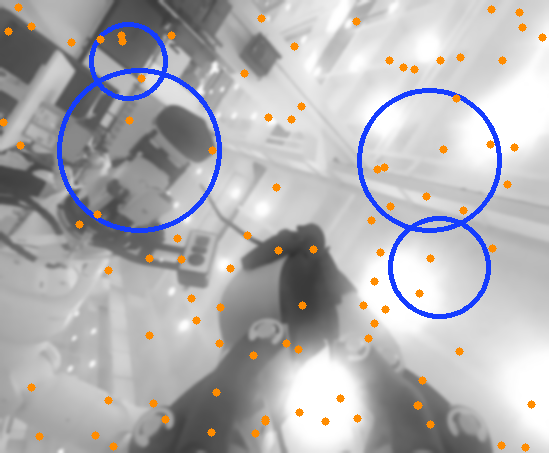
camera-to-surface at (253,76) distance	5.56 metres
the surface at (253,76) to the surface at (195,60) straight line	1.09 metres
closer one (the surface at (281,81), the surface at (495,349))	the surface at (495,349)
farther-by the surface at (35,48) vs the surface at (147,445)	2.59 metres
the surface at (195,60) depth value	5.92 metres
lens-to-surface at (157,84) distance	6.00 metres
